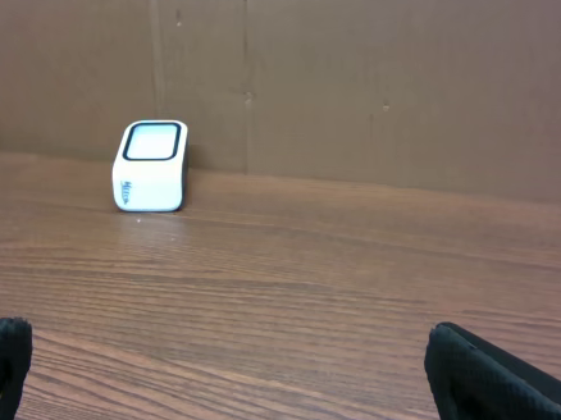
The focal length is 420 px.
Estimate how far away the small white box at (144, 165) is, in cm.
53.7
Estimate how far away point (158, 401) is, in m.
0.291
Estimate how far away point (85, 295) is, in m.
0.397
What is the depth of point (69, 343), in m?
0.341
